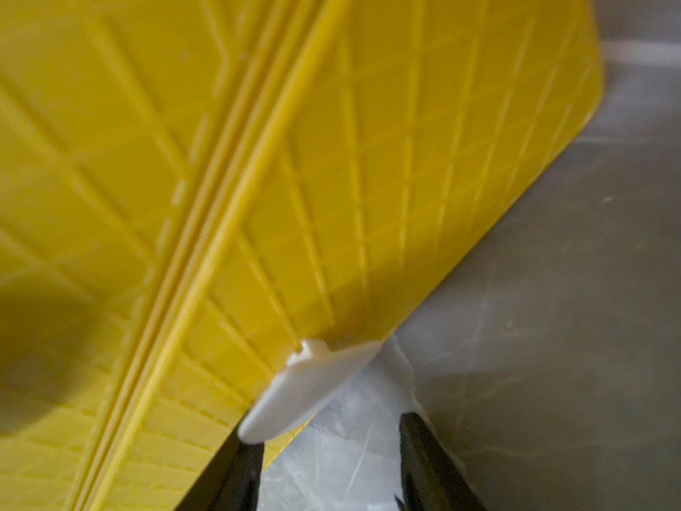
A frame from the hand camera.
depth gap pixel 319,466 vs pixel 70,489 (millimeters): 56
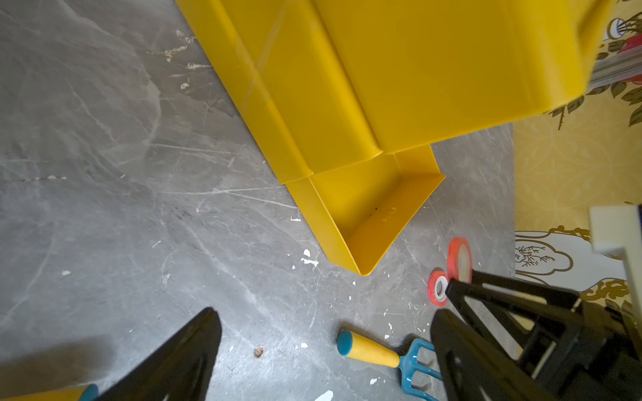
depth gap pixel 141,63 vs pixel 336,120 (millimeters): 65
